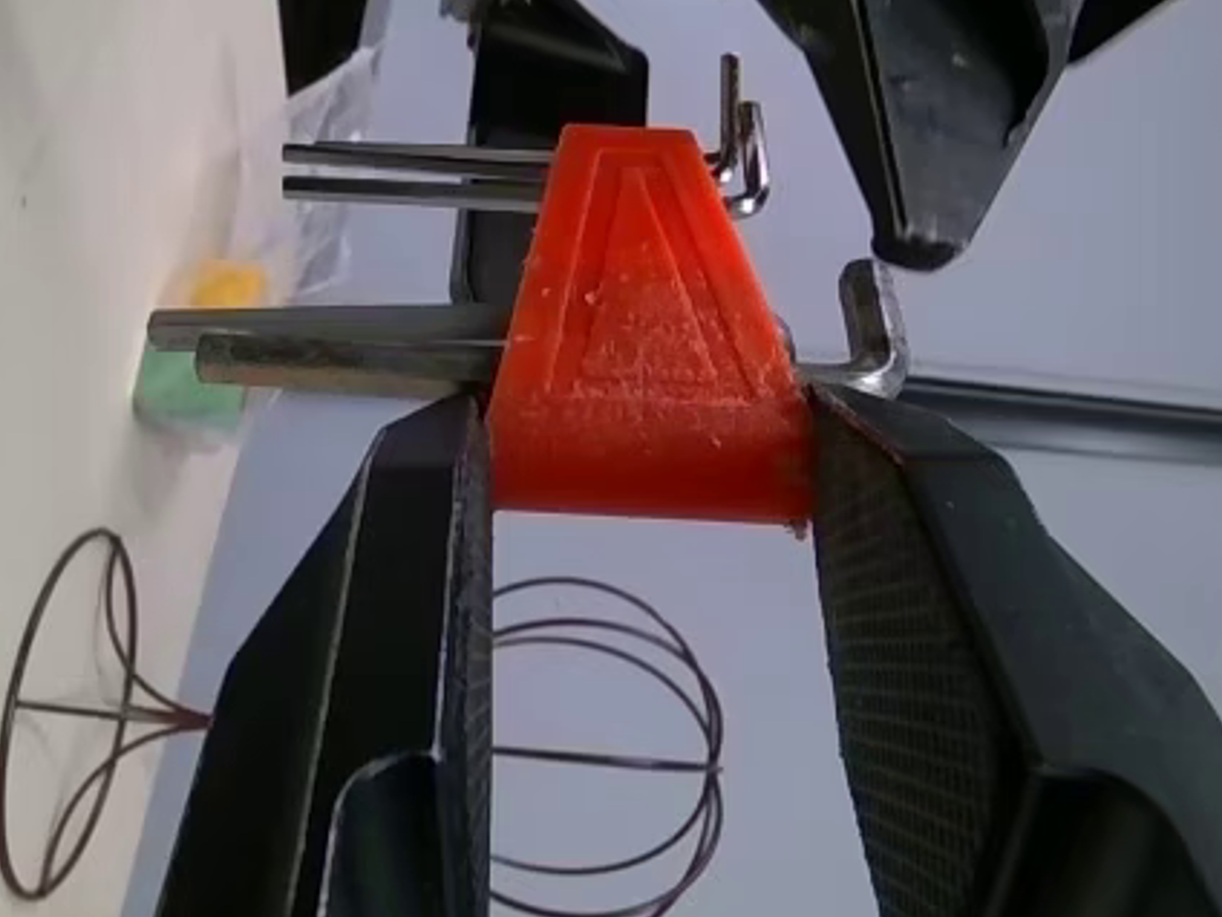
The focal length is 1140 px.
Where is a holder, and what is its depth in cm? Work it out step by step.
Pixel: (655, 356)
Opposite edges: (513, 315), (781, 330)
Span in pixels = sqrt((781 - 513)^2 + (330 - 315)^2) = 268 px
True span ≈ 2.4 cm
Distance = focal length * true span / span in pixels = 1140 * 2.4 / 268 = 10.2 cm
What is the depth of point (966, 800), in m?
0.063
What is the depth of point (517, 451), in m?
0.095
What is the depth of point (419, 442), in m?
0.084
